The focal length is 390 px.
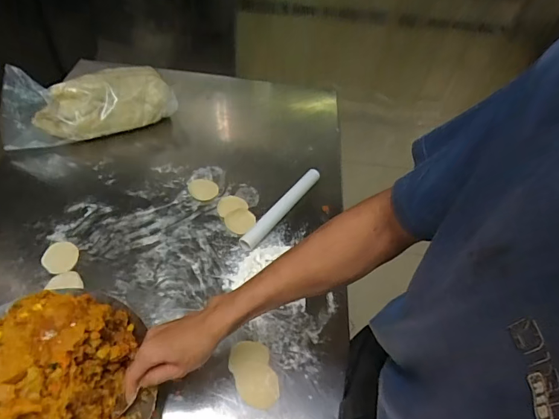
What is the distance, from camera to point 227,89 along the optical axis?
4.100 ft

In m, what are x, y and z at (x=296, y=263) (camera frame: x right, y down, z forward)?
(0.021, 0.068, 0.487)

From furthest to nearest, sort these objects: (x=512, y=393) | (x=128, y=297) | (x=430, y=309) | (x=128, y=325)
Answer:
(x=128, y=297) → (x=128, y=325) → (x=430, y=309) → (x=512, y=393)

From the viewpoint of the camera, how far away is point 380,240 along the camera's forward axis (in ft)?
1.54

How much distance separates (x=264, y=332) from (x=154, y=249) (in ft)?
0.94

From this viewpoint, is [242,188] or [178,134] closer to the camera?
[242,188]

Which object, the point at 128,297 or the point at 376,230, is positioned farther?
the point at 128,297

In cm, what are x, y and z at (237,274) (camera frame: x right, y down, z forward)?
(-8.3, 12.9, 76.5)

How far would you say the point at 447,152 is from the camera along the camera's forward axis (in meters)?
0.38

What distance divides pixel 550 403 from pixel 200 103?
1.11m

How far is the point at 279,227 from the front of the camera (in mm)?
856

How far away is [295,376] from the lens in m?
0.66

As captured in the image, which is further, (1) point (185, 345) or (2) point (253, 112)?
(2) point (253, 112)

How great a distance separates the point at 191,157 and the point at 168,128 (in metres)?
0.11

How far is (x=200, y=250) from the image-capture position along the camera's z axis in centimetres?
80.8

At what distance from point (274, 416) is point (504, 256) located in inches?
19.31

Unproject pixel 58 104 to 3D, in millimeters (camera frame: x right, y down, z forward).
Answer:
(-556, -265, 972)

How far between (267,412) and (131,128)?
2.621 ft

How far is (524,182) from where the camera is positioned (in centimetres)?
27.4

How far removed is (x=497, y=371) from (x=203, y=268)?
1.987 ft

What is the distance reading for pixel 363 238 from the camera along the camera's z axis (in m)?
0.47

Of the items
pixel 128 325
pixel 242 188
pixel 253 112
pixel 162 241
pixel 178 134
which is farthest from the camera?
pixel 253 112

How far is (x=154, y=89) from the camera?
3.477 ft
